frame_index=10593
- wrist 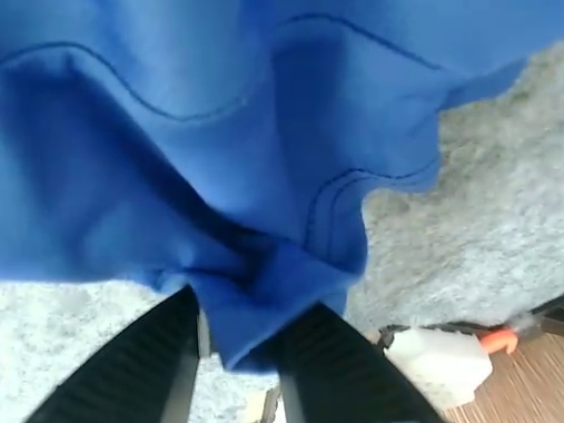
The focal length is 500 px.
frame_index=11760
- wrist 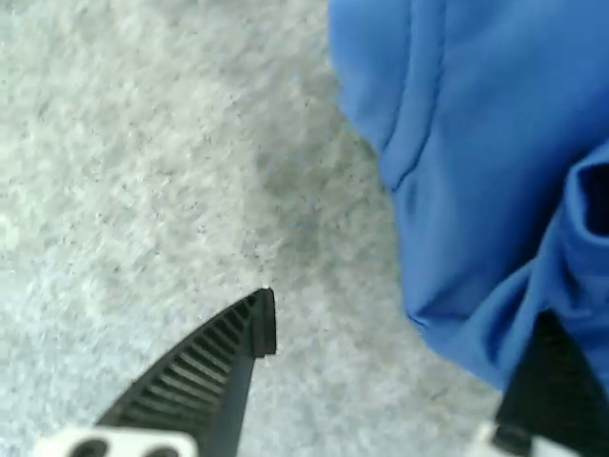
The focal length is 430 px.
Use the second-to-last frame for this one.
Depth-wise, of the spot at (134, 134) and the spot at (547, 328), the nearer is the spot at (134, 134).
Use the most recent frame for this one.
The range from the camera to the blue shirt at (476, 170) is 0.10 m.
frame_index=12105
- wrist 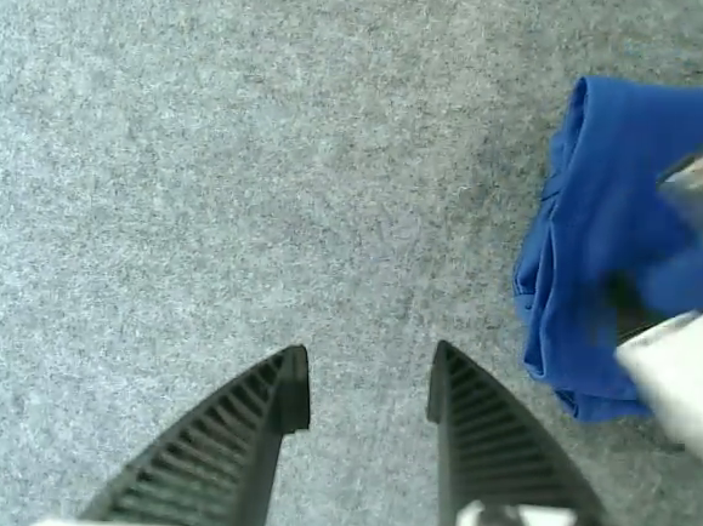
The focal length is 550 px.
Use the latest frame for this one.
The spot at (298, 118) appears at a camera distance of 0.28 m.
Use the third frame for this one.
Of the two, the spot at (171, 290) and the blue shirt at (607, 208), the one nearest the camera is the blue shirt at (607, 208).
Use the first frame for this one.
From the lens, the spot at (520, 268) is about 0.21 m away.
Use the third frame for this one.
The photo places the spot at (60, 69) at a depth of 0.29 m.
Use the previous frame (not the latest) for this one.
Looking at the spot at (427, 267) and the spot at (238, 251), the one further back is the spot at (238, 251).
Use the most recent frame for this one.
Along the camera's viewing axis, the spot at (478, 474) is 0.09 m out.
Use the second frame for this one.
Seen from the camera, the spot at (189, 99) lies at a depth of 0.13 m.
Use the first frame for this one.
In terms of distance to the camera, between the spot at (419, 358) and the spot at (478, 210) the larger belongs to the spot at (419, 358).
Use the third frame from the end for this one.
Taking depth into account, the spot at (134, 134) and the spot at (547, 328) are 0.24 m apart.
